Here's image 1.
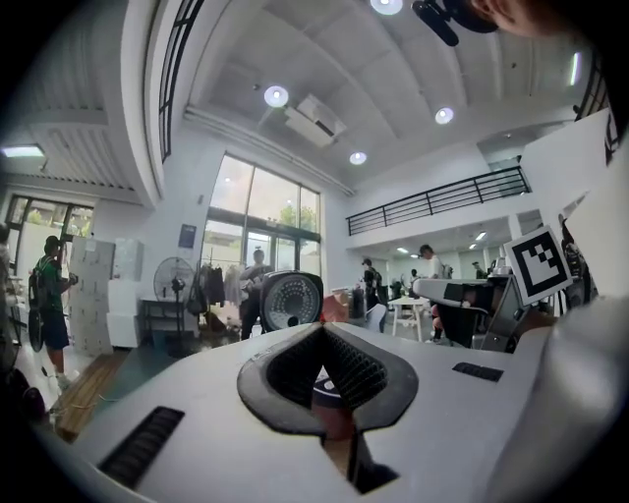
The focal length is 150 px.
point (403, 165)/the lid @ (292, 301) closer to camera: the lid @ (292, 301)
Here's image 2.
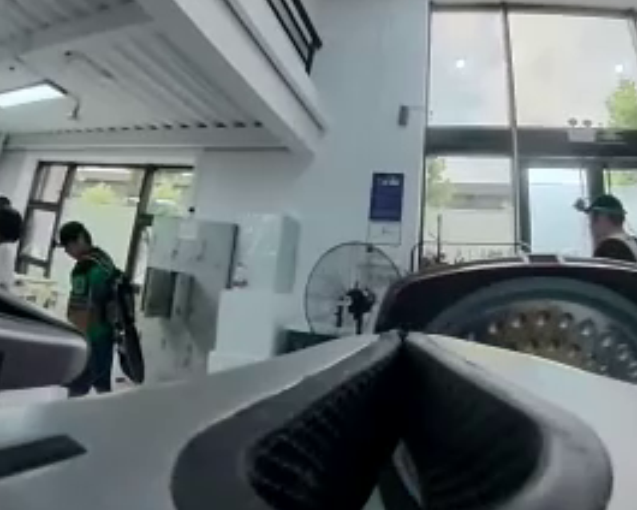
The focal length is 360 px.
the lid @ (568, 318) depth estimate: 0.8 ft
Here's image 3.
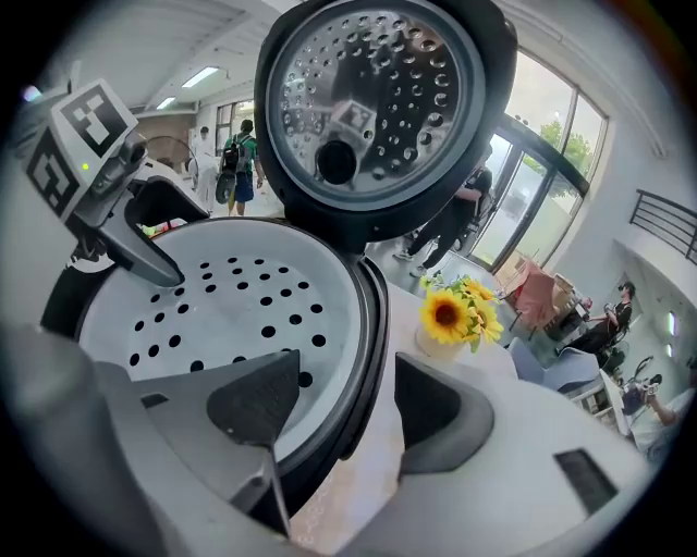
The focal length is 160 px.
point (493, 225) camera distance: 7.7 ft
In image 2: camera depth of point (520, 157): 9.9 ft
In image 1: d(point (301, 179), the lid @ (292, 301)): 15.8 ft
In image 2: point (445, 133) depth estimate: 10.6 ft
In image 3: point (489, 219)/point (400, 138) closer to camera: point (400, 138)
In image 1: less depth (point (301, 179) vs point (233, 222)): point (233, 222)
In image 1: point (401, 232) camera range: 13.7 ft
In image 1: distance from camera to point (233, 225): 10.5 ft
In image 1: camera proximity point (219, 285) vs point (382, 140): point (219, 285)
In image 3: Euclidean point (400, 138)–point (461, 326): 0.9 ft
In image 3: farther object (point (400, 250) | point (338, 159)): point (400, 250)
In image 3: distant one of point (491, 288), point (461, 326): point (491, 288)
